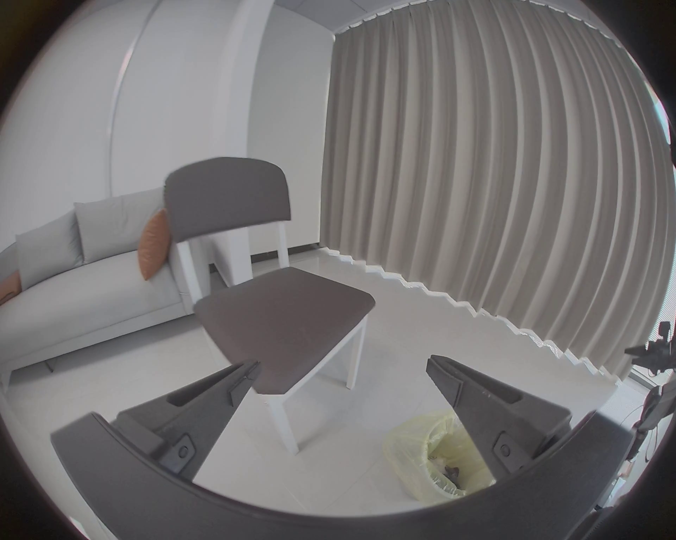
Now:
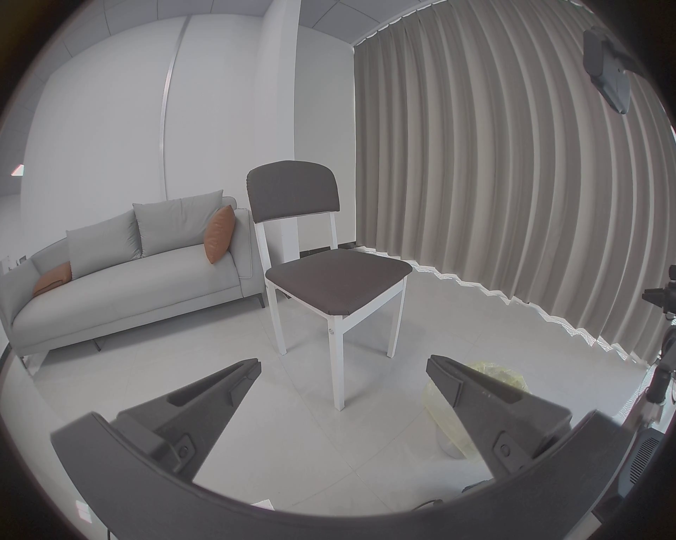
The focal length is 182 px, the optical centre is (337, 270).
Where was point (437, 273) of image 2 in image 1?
[402, 281]
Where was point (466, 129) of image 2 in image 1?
[445, 132]
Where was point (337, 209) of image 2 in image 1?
[288, 218]
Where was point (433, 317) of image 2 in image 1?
[398, 335]
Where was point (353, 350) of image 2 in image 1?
[310, 380]
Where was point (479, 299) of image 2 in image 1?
[446, 311]
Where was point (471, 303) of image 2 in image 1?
[438, 316]
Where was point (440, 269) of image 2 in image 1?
[407, 277]
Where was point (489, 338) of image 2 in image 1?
[457, 359]
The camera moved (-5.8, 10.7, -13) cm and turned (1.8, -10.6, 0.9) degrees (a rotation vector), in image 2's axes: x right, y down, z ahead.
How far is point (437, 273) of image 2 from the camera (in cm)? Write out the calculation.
Same point in image 1: (402, 281)
Lens distortion: too large to triangulate
Estimated depth ≈ 161.7 cm
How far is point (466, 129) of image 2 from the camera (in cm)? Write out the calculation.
Same point in image 1: (445, 132)
Lens distortion: too large to triangulate
Estimated depth ≈ 103.5 cm
